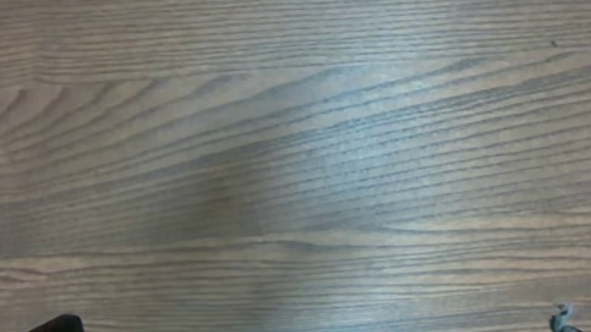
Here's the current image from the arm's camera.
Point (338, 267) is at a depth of 35 centimetres.
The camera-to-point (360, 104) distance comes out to 35 centimetres.
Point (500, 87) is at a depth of 35 centimetres.
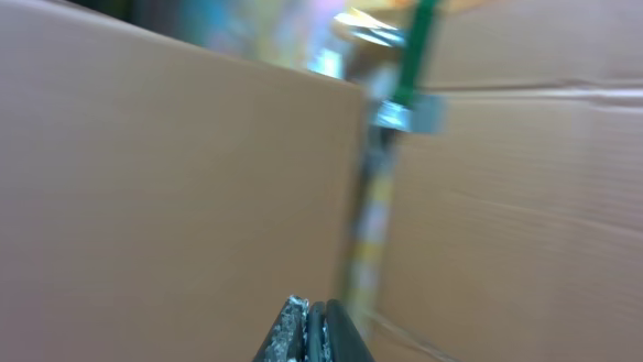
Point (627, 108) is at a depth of 34 centimetres.
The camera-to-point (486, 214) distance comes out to 42 centimetres.
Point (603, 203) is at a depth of 35 centimetres.
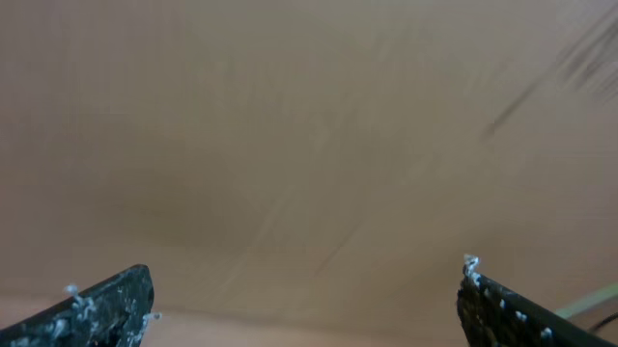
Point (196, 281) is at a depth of 49 centimetres.
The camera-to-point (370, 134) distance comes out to 36 centimetres.
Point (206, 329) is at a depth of 57 centimetres.
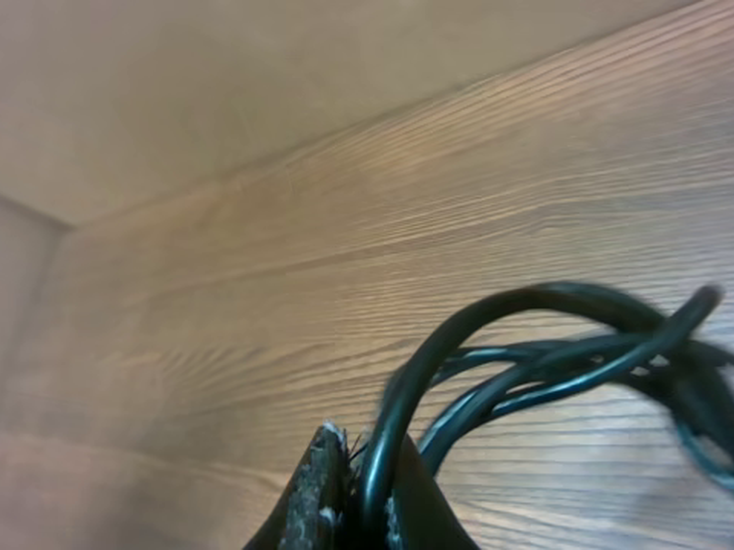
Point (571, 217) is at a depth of 37 centimetres.
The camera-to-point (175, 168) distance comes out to 72 centimetres.
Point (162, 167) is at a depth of 72 centimetres.
